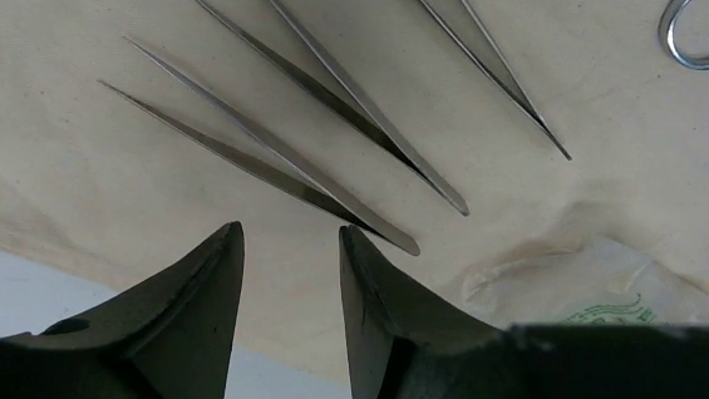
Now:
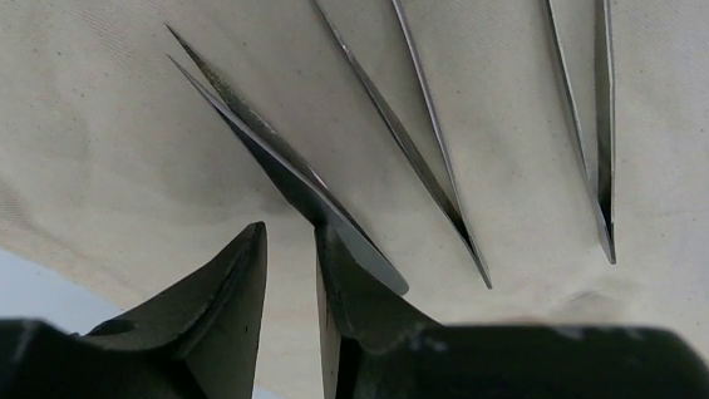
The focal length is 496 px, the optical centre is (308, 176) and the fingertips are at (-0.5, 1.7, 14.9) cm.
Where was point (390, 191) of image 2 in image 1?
[331, 139]
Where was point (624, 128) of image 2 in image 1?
[505, 25]
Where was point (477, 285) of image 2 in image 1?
[458, 218]
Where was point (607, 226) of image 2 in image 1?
[545, 128]
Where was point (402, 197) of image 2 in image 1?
[344, 144]
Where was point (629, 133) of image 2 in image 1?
[512, 28]
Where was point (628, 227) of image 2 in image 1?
[574, 121]
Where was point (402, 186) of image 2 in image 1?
[338, 133]
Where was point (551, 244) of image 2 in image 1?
[507, 157]
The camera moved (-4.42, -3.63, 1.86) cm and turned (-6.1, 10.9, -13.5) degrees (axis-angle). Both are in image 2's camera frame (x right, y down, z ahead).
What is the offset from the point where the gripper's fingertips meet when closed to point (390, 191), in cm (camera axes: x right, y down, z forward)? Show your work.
Same point in image 1: (331, 139)
Lens distortion: small
Without the rotation = (331, 139) rotated by (6.1, -10.9, 13.5) degrees = (251, 80)
Disparity in x = 251 - 390 = -139 px
Pixels from centre = 251 - 308 = -57 px
Depth = (focal length * move right - pixels from centre * move ahead) / disparity = (496 * (-4.42) - (-57) * 1.86) / (-139) = (-2192.32 - (-106.02)) / (-139) = -2086.3 / (-139) = 15.0 cm
Right of the camera = (x - centre x) * depth / focal length = (390 - 308) * 15.0 / 496 = 2.5 cm
Down from the camera = (y - centre y) * depth / focal length = (191 - 176) * 15.0 / 496 = 0.5 cm
From the fingertips = (right, down, depth) - fingertips = (2.5, 0.5, 15.0) - (-0.5, 1.7, 14.9) = (3.0, -1.2, 0.1) cm
If I closed now, would that point be between the fingertips? maybe
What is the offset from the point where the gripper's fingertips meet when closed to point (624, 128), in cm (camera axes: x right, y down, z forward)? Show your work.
Same point in image 1: (505, 25)
Lens distortion: small
Without the rotation = (505, 25) rotated by (6.1, -10.9, 13.5) degrees = (442, 16)
Disparity in x = 442 - 624 = -182 px
Pixels from centre = 442 - 308 = 134 px
Depth = (focal length * move right - pixels from centre * move ahead) / disparity = (496 * (-4.42) - 134 * 1.86) / (-182) = (-2192.32 - 249.24) / (-182) = -2441.56 / (-182) = 13.4 cm
Right of the camera ~ 8.7 cm
Down from the camera ~ -1.3 cm
From the fingertips = (right, down, depth) - fingertips = (8.7, -1.3, 13.4) - (-0.5, 1.7, 14.9) = (9.2, -3.0, -1.5) cm
If I closed now, would that point be between the fingertips? no
